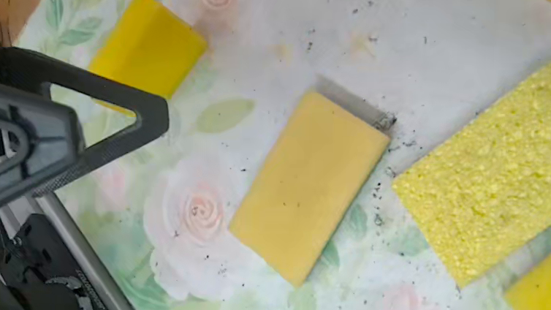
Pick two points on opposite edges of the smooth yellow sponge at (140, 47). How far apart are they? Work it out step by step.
True span ~ 6.8 cm
Edges: (113, 28), (183, 79)
Span in the image = sqrt((183 - 113)**2 + (79 - 28)**2) = 87 px
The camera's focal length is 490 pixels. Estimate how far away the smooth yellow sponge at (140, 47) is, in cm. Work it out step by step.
Depth = focal length * true span / span in the image = 490 * 6.8 / 87 = 38.3 cm
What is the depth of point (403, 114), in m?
0.345
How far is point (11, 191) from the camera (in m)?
0.132
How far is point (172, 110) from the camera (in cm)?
42.6
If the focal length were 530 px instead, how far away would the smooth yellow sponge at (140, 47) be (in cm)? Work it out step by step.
Depth = focal length * true span / span in the image = 530 * 6.8 / 87 = 41.4 cm
